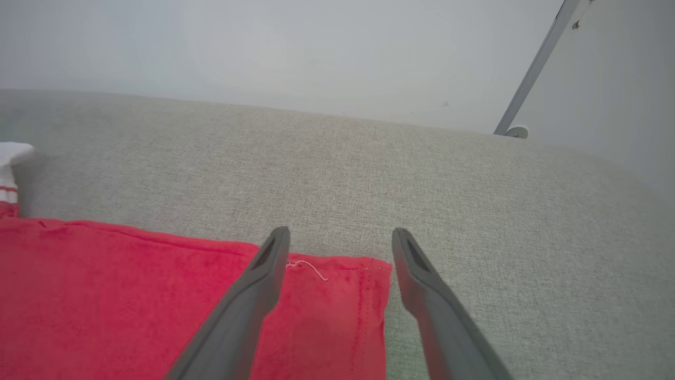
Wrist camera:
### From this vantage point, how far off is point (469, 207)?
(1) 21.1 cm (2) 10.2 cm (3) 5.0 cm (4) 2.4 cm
1

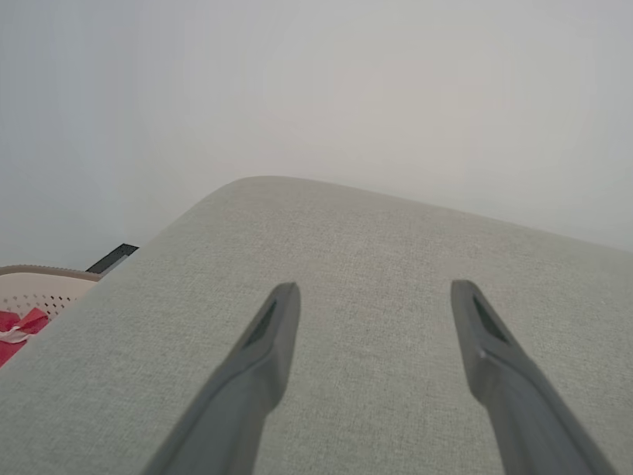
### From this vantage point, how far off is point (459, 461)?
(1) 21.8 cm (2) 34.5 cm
1

